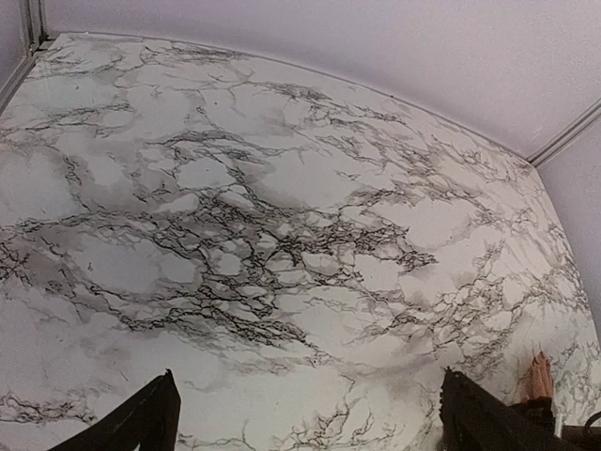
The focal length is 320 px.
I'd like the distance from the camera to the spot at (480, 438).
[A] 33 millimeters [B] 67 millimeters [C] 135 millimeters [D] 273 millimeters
B
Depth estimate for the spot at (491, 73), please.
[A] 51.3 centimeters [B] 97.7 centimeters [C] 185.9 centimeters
A
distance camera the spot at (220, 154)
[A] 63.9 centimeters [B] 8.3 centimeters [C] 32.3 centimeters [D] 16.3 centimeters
C
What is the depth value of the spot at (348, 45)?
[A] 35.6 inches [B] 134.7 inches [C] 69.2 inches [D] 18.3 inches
D
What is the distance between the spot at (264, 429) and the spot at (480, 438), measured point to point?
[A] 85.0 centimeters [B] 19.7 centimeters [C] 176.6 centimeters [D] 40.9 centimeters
B
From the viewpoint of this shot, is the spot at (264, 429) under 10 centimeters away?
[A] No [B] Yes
A
